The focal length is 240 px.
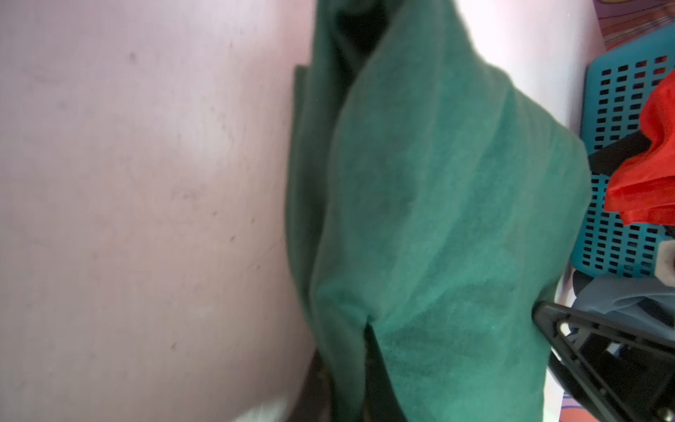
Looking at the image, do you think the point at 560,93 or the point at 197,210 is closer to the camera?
the point at 197,210

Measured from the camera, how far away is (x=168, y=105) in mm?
60

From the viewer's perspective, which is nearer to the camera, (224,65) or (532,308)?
(224,65)

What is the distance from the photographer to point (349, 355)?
74mm

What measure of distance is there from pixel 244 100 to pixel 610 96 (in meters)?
0.427

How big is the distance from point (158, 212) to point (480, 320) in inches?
5.25

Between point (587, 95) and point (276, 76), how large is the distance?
1.389ft

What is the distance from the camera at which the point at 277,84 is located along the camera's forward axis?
0.075m

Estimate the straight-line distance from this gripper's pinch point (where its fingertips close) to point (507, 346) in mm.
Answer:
116

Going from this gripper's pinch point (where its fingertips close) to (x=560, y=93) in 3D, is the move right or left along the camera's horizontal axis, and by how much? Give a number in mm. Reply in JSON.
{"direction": "right", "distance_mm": 243}

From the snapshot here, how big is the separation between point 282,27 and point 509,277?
14.4 cm

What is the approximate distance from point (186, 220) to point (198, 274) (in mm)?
16

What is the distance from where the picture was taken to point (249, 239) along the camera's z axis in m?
0.077

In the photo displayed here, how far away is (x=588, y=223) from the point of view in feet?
1.096

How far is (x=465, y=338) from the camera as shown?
0.356 feet

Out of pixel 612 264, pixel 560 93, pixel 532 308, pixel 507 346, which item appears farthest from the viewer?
pixel 612 264

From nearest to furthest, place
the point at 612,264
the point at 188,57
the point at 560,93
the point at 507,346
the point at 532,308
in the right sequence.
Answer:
the point at 188,57 < the point at 507,346 < the point at 532,308 < the point at 560,93 < the point at 612,264

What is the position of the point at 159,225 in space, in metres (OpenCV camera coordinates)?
(-0.047, 0.004, 0.062)

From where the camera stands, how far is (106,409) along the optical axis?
0.061m

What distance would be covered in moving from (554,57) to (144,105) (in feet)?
1.099

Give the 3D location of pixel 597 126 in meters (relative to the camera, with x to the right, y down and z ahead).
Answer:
(0.331, -0.097, 0.302)

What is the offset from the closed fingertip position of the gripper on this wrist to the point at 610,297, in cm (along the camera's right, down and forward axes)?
(34.6, 5.6, 20.6)

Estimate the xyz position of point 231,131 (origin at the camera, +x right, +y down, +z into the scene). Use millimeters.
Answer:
(-31, -21, 69)

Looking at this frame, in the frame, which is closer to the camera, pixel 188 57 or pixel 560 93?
pixel 188 57

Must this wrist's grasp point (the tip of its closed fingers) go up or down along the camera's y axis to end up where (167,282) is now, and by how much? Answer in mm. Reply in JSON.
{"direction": "up", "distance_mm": 31}

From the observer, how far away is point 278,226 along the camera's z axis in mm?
83

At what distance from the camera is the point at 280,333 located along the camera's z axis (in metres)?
0.089
